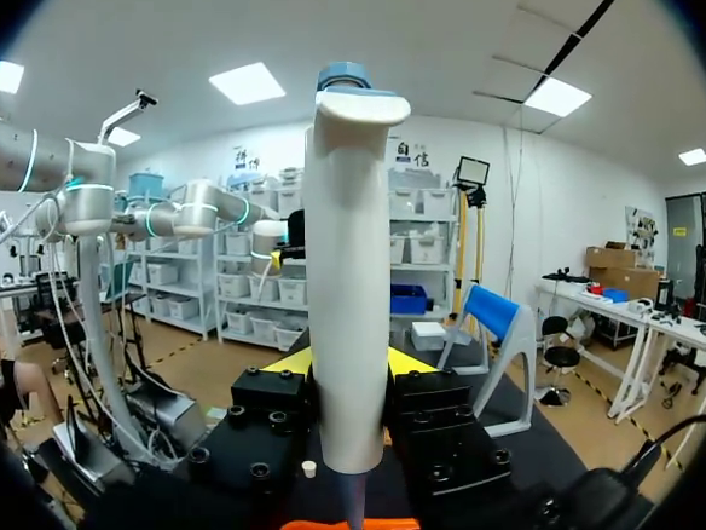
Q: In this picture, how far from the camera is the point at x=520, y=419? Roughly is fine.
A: Roughly 0.37 m from the viewpoint.
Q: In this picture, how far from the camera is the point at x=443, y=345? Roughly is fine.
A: Roughly 0.84 m from the viewpoint.
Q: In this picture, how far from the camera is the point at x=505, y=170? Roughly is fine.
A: Roughly 2.43 m from the viewpoint.
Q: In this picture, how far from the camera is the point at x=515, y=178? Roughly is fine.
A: Roughly 2.42 m from the viewpoint.
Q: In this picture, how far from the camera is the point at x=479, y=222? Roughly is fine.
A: Roughly 2.14 m from the viewpoint.
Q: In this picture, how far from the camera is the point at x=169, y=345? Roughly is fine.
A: Roughly 2.16 m from the viewpoint.
